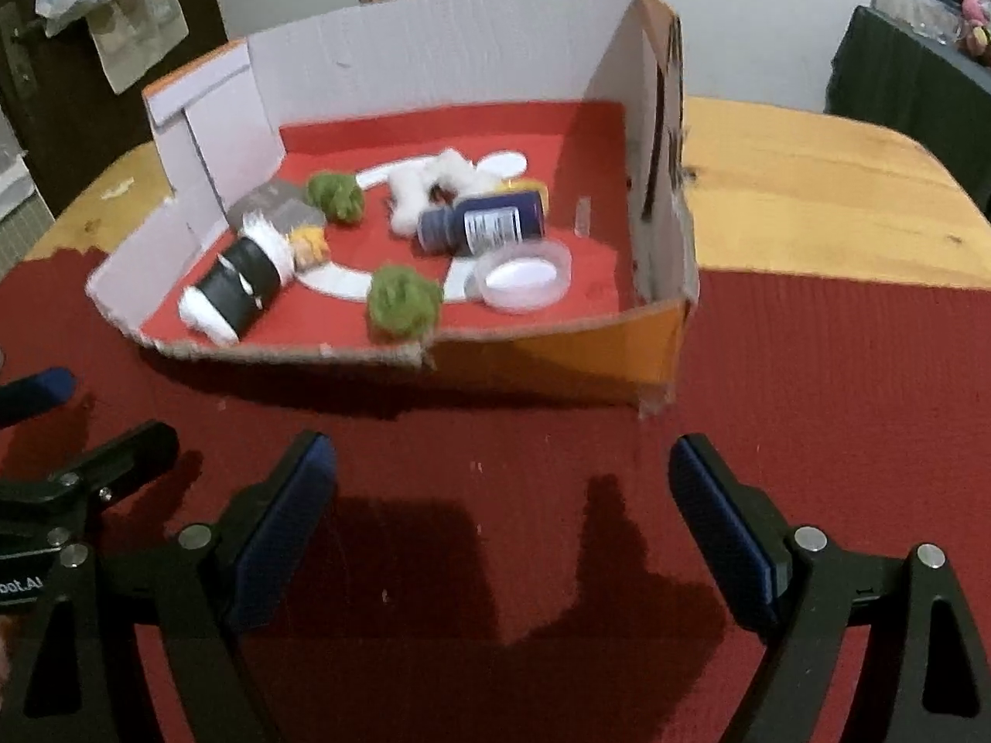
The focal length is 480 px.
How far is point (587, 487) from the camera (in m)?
0.150
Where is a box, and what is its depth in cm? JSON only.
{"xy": [573, 79], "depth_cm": 27.7}
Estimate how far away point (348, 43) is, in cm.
27.5
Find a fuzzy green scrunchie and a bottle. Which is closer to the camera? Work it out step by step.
Fuzzy green scrunchie: pixel (401, 302), depth ≈ 18.2 cm
Bottle: pixel (474, 226), depth ≈ 21.8 cm
Comparison: 18.2 < 21.8
Answer: fuzzy green scrunchie
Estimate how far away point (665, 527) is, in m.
0.136
